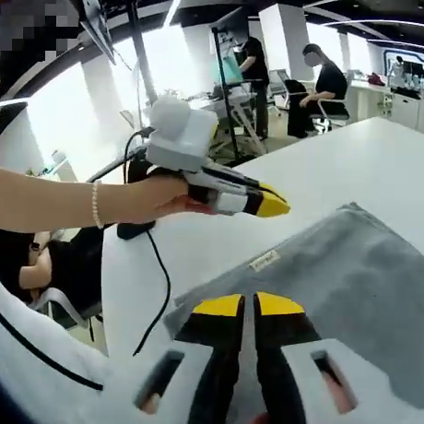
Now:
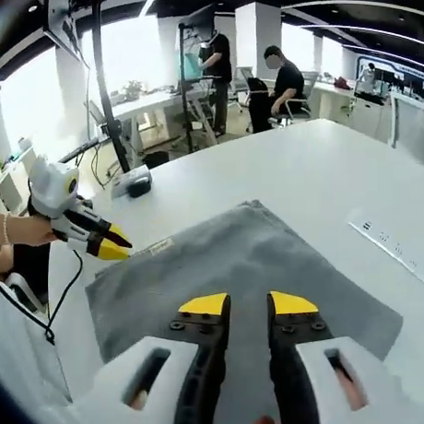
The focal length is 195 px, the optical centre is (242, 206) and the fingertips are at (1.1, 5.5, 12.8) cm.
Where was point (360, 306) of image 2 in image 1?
out of view
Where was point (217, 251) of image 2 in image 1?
[330, 259]
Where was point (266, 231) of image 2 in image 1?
[376, 234]
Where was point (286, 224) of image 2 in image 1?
[386, 226]
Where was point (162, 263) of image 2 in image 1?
[269, 280]
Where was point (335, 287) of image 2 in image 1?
out of view
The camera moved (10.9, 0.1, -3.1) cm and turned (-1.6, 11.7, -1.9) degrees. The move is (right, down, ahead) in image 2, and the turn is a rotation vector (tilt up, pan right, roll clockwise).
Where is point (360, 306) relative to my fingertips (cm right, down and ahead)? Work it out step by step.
Match in image 1: out of view, so can't triangulate
Depth ≈ 20.8 cm
Right of the camera ≈ 16.2 cm
Down from the camera ≈ 13.9 cm
Offset = (right, down, depth) - fingertips = (16.2, 13.9, 20.8) - (1.1, 5.5, 12.8) = (15.1, 8.4, 8.0) cm
Between the fingers? no
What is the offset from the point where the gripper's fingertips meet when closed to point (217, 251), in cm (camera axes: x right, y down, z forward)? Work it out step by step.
Match in image 1: (330, 259)
Lens distortion: too large to triangulate
Depth ≈ 29.5 cm
Right of the camera ≈ -4.0 cm
Down from the camera ≈ 6.9 cm
Offset = (right, down, depth) - fingertips = (-4.0, 6.9, 29.5) - (1.1, 5.5, 12.8) = (-5.1, 1.4, 16.7) cm
Between the fingers? no
